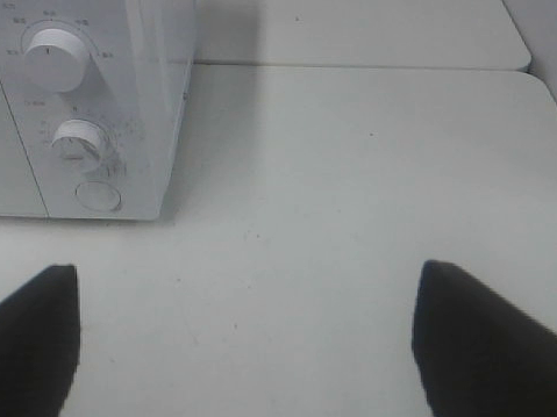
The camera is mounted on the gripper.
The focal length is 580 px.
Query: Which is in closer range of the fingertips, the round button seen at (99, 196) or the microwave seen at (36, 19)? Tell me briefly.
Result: Closest is the microwave.
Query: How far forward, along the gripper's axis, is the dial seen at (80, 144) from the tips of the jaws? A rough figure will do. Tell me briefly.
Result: Approx. 28 centimetres.
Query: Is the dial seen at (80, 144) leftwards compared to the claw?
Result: Yes
